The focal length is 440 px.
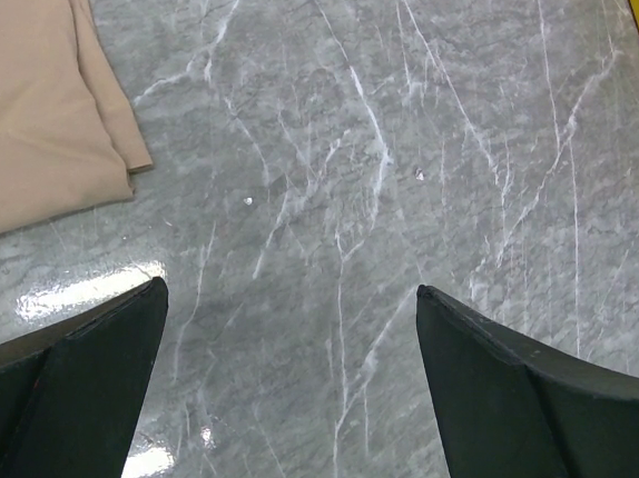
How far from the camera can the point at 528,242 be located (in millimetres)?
479

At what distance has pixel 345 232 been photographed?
1.323 ft

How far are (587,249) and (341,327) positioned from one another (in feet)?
1.054

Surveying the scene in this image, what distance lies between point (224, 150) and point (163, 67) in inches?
3.40

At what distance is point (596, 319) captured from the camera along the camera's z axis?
50.0cm

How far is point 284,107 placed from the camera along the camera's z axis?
398 mm

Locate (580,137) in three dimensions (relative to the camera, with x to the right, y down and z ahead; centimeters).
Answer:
(31.4, -12.3, 53.0)

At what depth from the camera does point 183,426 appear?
0.333m

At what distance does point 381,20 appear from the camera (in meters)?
0.450

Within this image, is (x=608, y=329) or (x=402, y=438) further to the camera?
(x=608, y=329)

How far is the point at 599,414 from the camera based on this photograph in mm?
57

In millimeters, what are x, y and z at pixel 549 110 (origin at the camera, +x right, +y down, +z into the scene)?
(270, -151, 517)

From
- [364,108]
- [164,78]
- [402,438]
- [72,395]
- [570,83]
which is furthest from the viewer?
[570,83]

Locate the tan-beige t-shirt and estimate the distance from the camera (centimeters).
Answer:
(19,93), 29.9 centimeters

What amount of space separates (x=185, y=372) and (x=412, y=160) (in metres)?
0.289

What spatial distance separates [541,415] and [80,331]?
93 mm

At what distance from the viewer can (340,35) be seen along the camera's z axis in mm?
430

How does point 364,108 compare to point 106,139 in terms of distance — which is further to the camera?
point 364,108
